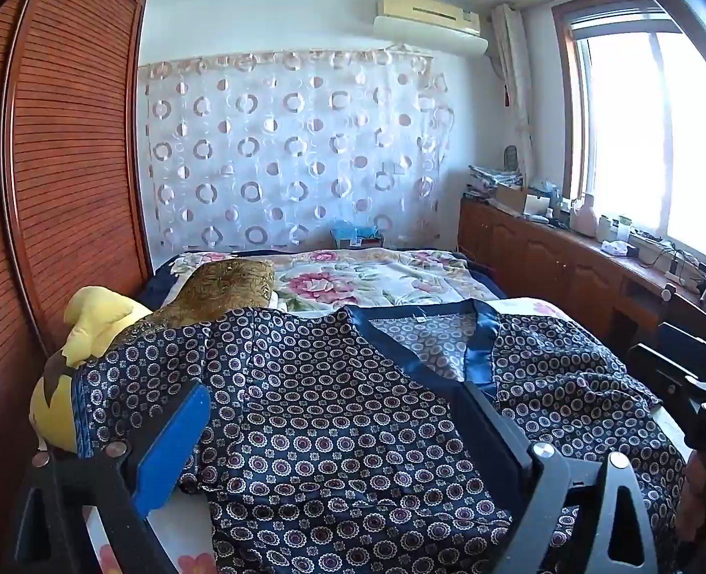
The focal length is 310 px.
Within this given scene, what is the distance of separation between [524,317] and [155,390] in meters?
0.524

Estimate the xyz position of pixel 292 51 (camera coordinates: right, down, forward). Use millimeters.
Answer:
(-371, -1619, 1628)

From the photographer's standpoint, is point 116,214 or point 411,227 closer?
point 116,214

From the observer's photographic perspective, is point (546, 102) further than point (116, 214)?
Yes

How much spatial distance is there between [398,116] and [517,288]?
1.392m

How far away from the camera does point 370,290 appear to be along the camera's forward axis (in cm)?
117.8

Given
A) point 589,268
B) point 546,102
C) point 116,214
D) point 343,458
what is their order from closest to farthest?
1. point 343,458
2. point 116,214
3. point 589,268
4. point 546,102

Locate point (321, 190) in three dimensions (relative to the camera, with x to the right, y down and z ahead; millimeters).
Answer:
(-211, -668, 2061)

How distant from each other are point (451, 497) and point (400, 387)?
138 mm

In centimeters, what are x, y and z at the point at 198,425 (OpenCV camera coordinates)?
(-5.4, 4.9, 9.1)

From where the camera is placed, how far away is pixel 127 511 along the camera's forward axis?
3.8 cm

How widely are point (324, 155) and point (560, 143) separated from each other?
64.83 inches

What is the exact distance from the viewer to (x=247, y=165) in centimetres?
188.6

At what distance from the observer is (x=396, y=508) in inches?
7.06

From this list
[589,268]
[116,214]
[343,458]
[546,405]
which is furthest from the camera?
[589,268]

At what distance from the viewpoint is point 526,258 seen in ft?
5.273

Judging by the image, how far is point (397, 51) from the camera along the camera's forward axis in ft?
5.665

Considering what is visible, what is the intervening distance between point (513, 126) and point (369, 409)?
2458 millimetres

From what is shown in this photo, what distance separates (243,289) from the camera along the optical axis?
40.4 cm

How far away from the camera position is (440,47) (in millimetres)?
1751

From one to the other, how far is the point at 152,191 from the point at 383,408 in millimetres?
2254

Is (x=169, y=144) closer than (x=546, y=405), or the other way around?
(x=546, y=405)

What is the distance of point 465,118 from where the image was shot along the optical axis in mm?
2018
